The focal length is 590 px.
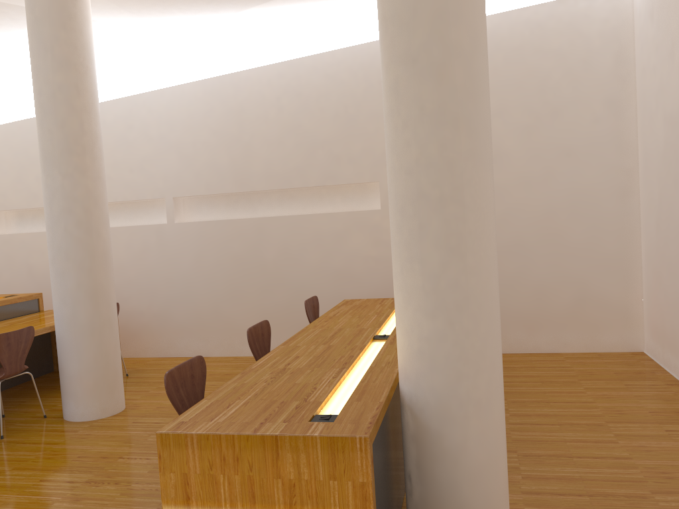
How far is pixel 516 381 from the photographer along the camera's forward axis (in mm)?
4470

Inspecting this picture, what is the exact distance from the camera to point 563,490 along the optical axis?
2717 millimetres

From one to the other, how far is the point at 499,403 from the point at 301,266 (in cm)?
356

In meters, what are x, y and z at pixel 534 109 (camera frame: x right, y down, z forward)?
(1.71, -1.27, 5.15)

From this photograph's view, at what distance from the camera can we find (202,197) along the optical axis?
6120mm

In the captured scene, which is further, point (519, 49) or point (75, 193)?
point (519, 49)

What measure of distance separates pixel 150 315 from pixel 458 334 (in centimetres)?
457

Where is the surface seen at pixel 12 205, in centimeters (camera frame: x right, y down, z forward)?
(-354, -53, 637)

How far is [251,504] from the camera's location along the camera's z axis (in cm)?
200

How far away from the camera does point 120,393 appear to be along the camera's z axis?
4.34m

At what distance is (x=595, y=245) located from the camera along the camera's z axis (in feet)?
16.8

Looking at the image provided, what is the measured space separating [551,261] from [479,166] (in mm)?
3287

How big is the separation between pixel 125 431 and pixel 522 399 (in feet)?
8.83

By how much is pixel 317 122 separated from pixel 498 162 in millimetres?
1715

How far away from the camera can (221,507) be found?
6.64ft

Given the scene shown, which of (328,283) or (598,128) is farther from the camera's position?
(328,283)

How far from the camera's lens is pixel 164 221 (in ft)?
20.4

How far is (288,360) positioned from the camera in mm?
2997

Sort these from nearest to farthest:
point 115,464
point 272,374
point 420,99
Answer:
1. point 420,99
2. point 272,374
3. point 115,464

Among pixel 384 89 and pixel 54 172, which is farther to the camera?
pixel 54 172

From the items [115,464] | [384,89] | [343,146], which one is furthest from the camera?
[343,146]

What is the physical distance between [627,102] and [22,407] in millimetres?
5532

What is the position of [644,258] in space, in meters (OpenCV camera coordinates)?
(2.58, 0.04, 4.96)
